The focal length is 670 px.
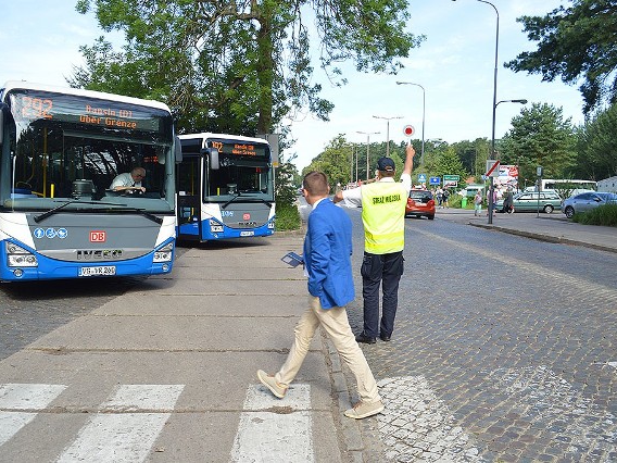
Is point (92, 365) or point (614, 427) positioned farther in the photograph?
point (92, 365)

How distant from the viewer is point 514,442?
13.9 feet

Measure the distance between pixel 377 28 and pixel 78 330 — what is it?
18.6m

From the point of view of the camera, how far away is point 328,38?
2427cm

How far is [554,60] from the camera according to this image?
2695 cm

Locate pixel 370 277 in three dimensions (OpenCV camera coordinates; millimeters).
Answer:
(635, 469, 6809)

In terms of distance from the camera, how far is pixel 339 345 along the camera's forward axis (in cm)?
473

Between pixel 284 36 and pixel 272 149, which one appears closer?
pixel 272 149

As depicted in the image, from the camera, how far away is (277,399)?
5133mm

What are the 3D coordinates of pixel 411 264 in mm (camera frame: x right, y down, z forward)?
(2187, 706, 14273)

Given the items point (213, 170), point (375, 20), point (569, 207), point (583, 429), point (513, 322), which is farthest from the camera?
point (569, 207)

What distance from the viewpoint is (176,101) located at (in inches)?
948

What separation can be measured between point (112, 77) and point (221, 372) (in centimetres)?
2090

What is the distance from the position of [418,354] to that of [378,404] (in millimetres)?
1861

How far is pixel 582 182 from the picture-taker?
68.1 m

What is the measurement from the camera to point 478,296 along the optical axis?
32.8 ft

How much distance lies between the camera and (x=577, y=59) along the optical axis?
26.2 m

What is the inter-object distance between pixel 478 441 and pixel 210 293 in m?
6.89

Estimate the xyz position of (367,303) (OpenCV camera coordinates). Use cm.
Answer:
(61, 74, 685)

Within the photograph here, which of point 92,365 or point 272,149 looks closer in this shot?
point 92,365

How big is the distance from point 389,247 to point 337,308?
2.14 m

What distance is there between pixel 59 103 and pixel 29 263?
229 centimetres

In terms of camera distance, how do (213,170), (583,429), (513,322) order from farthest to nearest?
(213,170)
(513,322)
(583,429)
